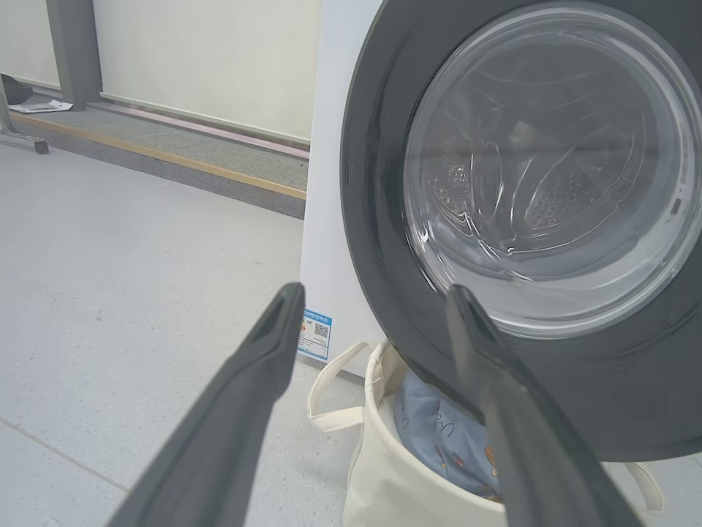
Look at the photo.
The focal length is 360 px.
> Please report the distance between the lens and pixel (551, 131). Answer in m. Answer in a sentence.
The z-distance from the camera to pixel (551, 131) is 0.415 m.
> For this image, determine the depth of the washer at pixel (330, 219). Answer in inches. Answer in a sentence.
Relative to the camera, the washer at pixel (330, 219) sits at a depth of 21.8 in.
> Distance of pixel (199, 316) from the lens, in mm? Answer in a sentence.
Pixel (199, 316) appears at a camera distance of 812 mm.
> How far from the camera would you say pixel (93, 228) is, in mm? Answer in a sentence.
From the lens, pixel (93, 228) is about 1063 mm away.
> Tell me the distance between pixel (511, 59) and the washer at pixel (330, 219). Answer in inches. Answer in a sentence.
The direct distance between pixel (511, 59) and the washer at pixel (330, 219) works out to 12.6 in.
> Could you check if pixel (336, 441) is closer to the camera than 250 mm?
No
